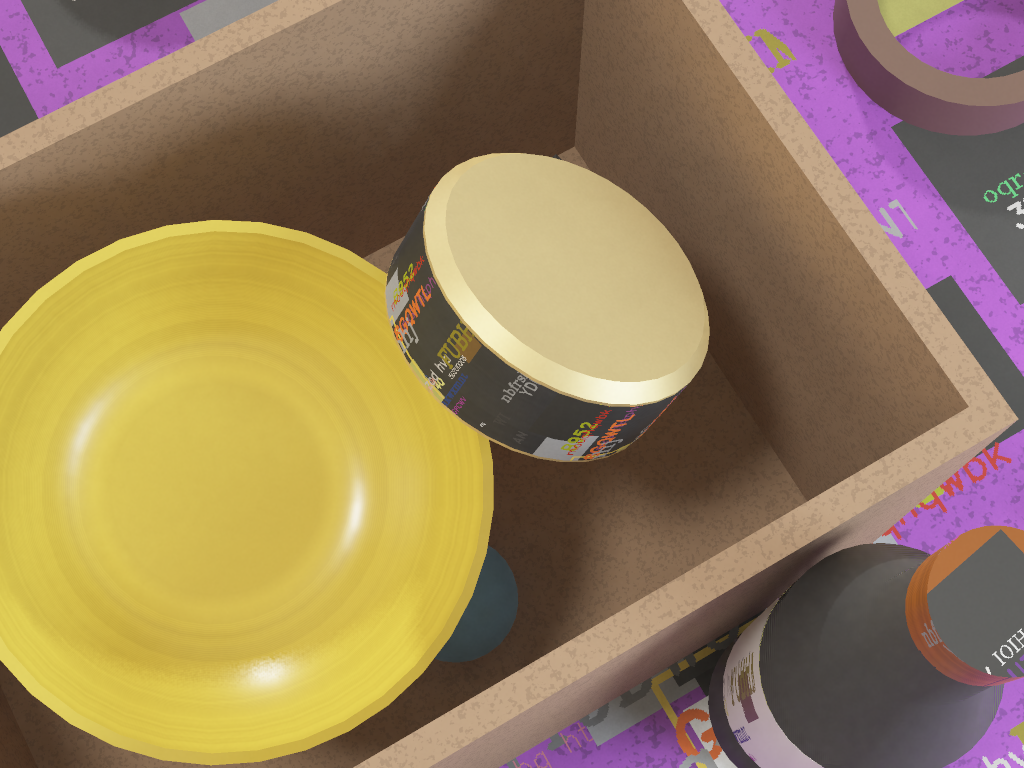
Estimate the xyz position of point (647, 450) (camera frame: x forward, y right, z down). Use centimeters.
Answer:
(52.6, 5.0, 2.5)

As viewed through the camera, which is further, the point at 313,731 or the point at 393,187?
the point at 393,187

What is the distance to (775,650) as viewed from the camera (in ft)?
1.209

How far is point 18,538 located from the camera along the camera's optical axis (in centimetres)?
37.2

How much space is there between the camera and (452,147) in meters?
0.508

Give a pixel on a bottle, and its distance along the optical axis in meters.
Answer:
[877,658], 0.322 meters

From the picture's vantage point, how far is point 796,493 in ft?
1.707

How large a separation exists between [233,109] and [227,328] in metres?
0.064

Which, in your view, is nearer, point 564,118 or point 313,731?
point 313,731

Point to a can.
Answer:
[545,307]

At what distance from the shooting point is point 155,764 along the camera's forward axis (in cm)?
49.3

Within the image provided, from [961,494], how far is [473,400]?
0.242 metres

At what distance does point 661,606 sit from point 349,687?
96 mm

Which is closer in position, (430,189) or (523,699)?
(523,699)

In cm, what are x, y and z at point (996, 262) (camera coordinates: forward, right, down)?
(55.0, 18.7, -4.7)

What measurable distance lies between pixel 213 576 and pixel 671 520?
18.4 cm

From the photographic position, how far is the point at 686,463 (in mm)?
524

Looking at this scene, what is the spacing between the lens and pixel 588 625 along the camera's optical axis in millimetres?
506

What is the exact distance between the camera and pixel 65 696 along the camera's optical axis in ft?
1.167
